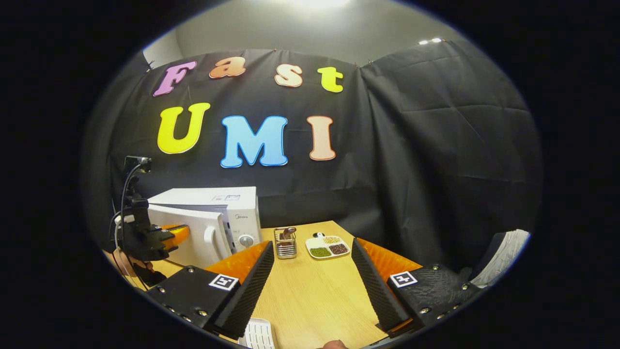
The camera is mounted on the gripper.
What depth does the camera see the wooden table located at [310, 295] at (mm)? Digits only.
289
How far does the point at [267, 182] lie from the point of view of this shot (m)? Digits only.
0.793
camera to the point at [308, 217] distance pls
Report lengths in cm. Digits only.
86.8
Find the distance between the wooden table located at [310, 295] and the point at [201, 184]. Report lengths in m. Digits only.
0.738
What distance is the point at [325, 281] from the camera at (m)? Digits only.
0.350
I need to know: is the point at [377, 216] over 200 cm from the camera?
no
